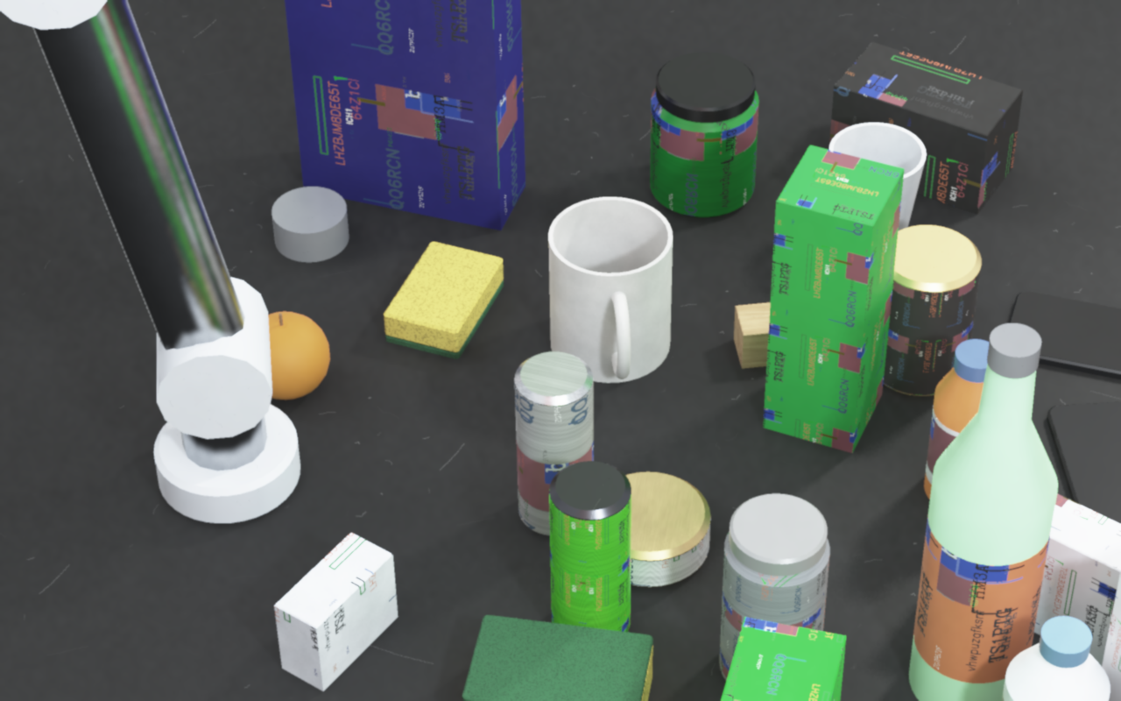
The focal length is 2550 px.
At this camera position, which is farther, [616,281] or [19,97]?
[19,97]

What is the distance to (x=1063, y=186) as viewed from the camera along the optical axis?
2077 millimetres

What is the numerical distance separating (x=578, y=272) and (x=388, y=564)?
0.280 m

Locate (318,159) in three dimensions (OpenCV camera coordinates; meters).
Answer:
(-0.195, -0.154, 2.054)

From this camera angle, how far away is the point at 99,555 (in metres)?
1.781

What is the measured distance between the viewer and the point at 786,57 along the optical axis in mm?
2214

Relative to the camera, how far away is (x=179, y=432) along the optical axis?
182.2cm

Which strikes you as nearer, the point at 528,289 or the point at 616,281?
the point at 616,281

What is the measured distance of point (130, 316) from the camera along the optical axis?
1.970 meters

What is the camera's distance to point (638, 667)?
1646 millimetres

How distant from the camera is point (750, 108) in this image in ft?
6.573

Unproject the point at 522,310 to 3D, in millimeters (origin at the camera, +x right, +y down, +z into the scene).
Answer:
(-29, -31, 1970)

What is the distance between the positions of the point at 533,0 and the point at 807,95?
0.277 m

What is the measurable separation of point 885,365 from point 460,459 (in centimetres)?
32.2

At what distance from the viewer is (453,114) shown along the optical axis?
197.8cm

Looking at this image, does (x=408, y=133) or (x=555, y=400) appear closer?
(x=555, y=400)

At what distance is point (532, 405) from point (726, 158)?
1.264ft
